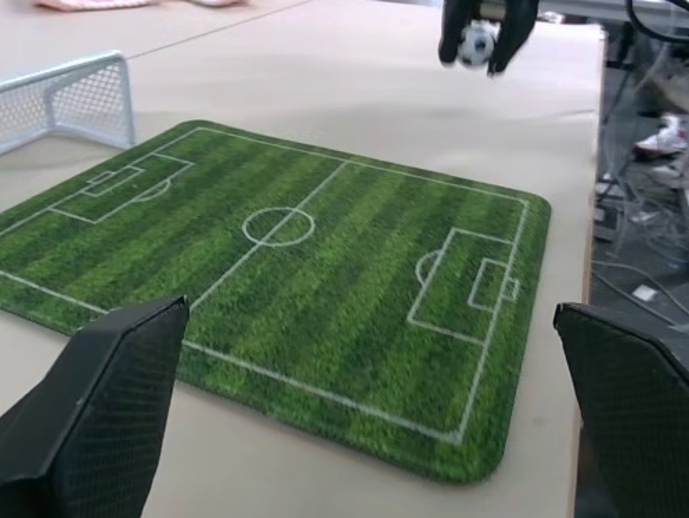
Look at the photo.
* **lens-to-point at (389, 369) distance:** 17.9 cm
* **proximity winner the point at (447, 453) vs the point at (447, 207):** the point at (447, 453)
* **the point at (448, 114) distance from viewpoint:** 40.9 cm
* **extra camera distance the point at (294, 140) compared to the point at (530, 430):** 18.3 cm
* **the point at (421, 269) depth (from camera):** 23.1 cm
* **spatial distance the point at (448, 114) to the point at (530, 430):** 29.3 cm
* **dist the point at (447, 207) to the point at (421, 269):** 6.3 cm
